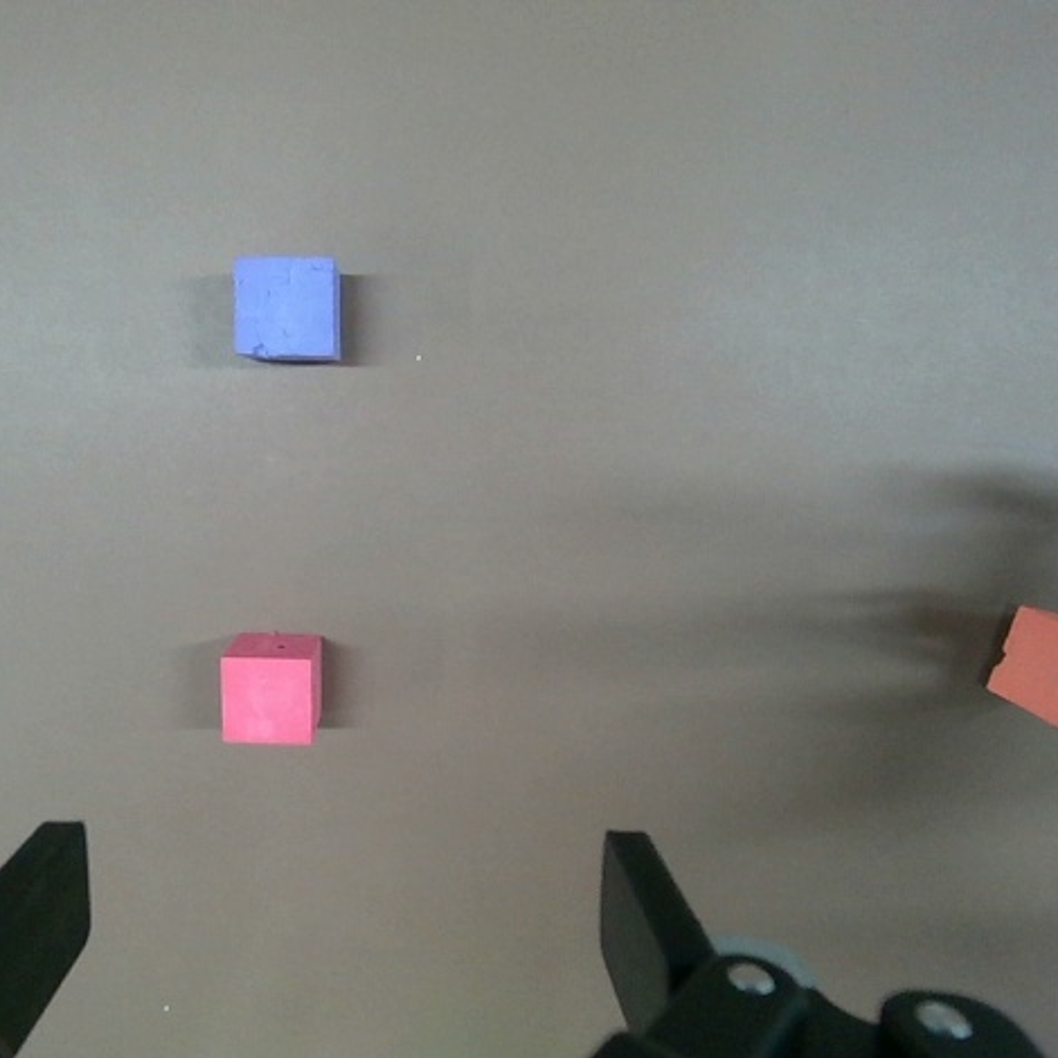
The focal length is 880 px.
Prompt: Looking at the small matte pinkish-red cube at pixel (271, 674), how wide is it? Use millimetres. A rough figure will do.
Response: 65

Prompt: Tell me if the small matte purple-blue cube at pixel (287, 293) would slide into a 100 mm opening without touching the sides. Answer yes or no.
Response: Yes

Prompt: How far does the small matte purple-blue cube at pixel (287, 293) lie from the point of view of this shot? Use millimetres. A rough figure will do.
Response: 531

